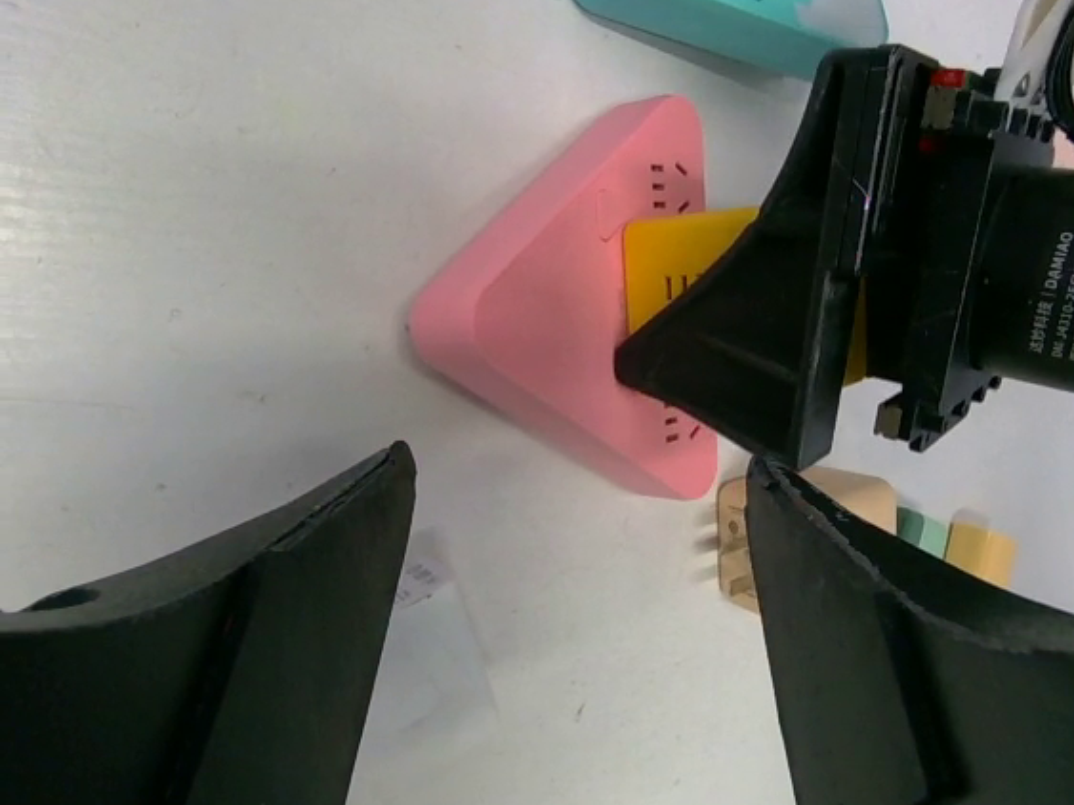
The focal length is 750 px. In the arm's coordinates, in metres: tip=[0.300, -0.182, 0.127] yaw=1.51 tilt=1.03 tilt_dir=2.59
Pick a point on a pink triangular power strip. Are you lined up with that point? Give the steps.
Pink triangular power strip: at (523, 317)
Spot straight below the gripper: (368, 426)
Gap right in the image ≈ 0.028 m
Gap up in the image ≈ 0.035 m
Image right, in the arm's axes = (cos(yaw), sin(yaw)) = (cos(1.51), sin(1.51)) = (0.061, 0.998)
Image up, in the arm's axes = (-sin(yaw), cos(yaw)) = (-0.998, 0.061)
Move = gap right · image right + gap up · image up = 0.028 · (0.061, 0.998) + 0.035 · (-0.998, 0.061) = (-0.033, 0.030) m
Target = tip + move = (0.300, -0.182) + (-0.033, 0.030) = (0.267, -0.152) m
Length of the move = √((-0.033)² + 0.030²) = 0.045 m
Lined up (within 0.02 m)? 0.045 ≥ 0.02, so no
